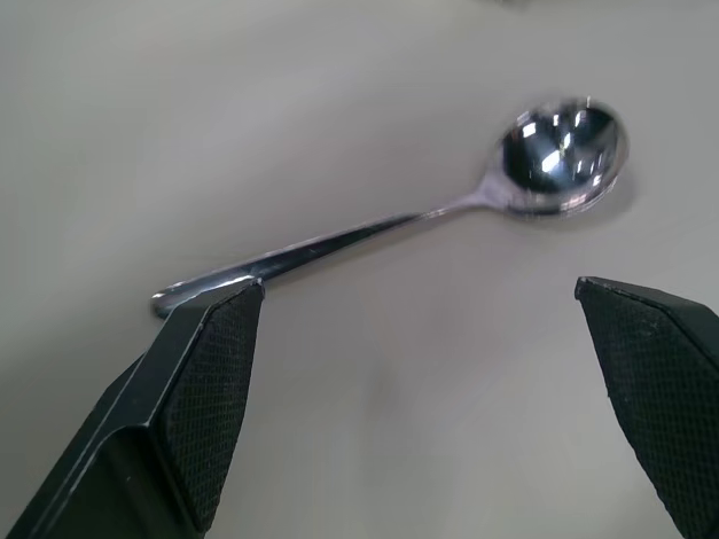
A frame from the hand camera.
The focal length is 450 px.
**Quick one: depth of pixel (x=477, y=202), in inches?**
7.0 in

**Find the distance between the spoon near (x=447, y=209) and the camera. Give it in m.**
0.178 m

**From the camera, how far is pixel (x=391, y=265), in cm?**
16.8 cm

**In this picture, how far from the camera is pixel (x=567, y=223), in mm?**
174 mm

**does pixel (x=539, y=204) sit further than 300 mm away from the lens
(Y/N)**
N

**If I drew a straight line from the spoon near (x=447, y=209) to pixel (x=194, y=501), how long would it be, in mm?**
140 mm

